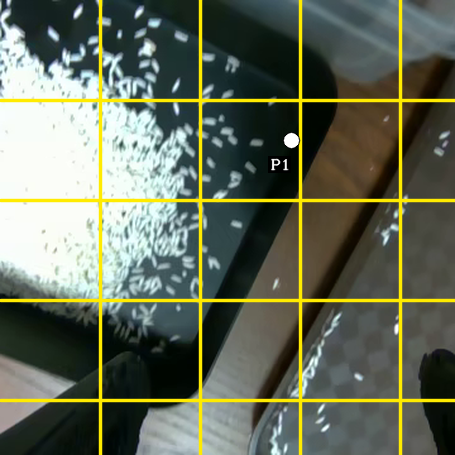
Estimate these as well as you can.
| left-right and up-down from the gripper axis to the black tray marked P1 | Right by 0.6 centimeters / up by 1.6 centimeters. |
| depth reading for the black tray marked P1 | 22.6 centimeters. |
